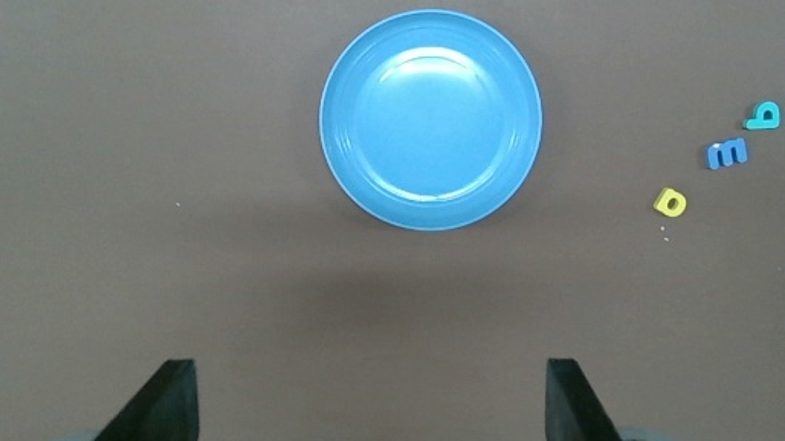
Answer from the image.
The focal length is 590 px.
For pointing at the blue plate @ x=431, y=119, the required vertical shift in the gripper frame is up.
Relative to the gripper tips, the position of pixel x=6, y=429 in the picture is lower.
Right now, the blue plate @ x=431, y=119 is 0.39 meters from the gripper tips.
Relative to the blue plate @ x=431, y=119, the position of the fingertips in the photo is lower.
